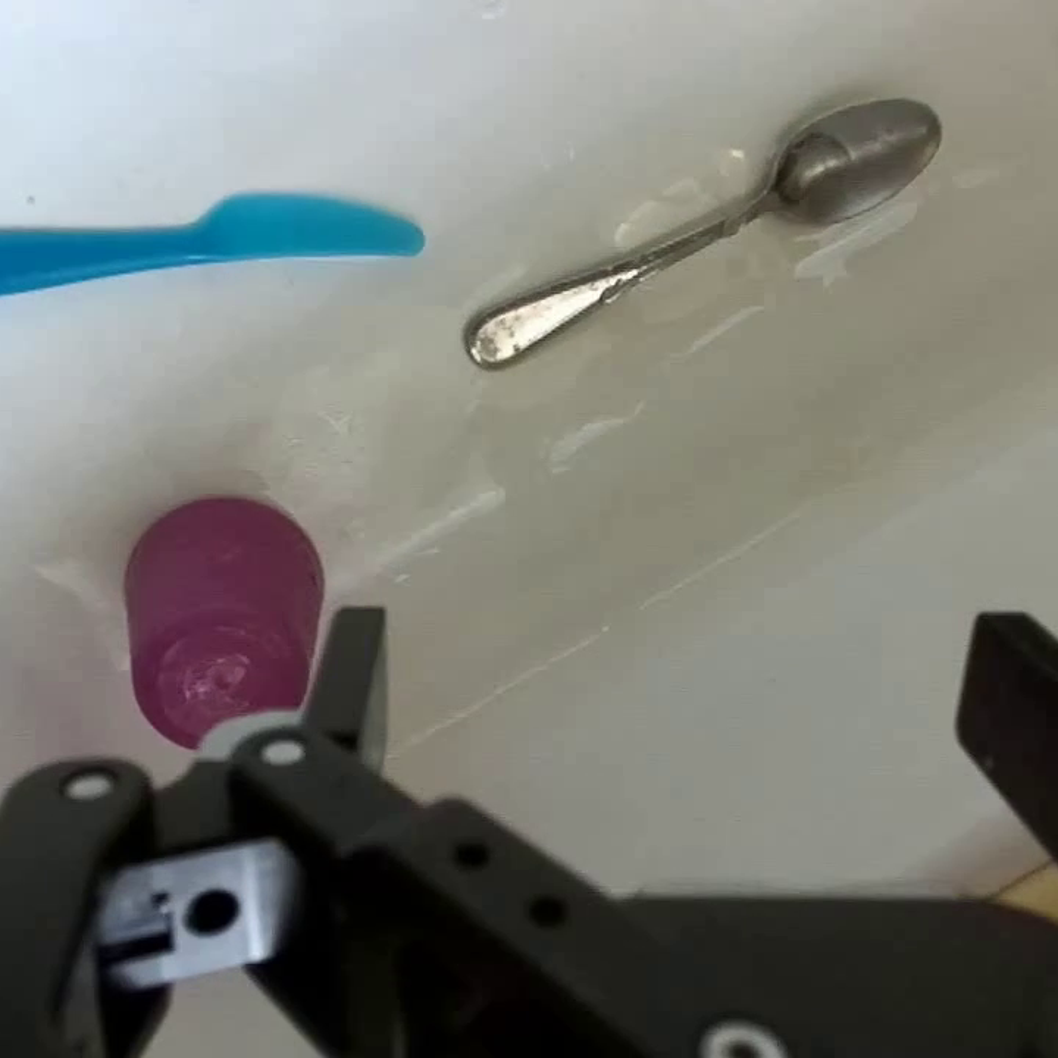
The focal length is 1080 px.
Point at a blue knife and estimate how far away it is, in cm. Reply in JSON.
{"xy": [163, 252], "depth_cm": 38.4}
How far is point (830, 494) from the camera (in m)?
0.471
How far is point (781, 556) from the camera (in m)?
0.463
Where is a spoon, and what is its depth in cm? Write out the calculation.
Position in the image: (666, 254)
Endpoints: (484, 370), (933, 113)
Apparent span = √((933 - 484)² + (370 - 113)²) = 517 px
Real span ≈ 19.2 cm
Depth = focal length · real span / apparent span = 1080 · 19.2 / 517 = 40.1 cm
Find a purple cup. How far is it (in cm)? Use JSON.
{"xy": [221, 588], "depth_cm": 35.6}
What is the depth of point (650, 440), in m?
0.451
